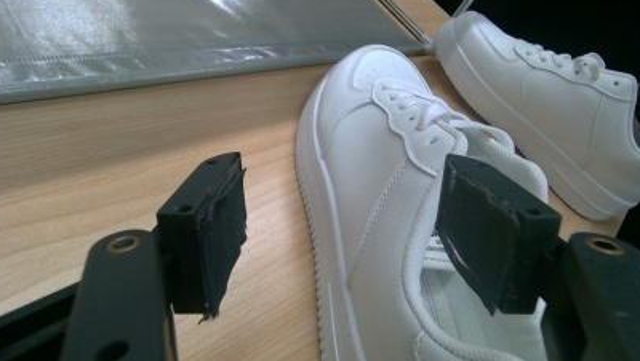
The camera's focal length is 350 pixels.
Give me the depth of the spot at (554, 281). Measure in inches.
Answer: 2.8 in
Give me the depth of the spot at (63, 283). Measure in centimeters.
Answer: 15.0 cm
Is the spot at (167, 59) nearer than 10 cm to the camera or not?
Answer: No
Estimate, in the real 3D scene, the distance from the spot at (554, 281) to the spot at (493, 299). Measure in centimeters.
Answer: 1.4 cm
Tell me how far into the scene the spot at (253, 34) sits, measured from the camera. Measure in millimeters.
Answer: 311 mm
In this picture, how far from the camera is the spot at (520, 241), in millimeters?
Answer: 74 mm
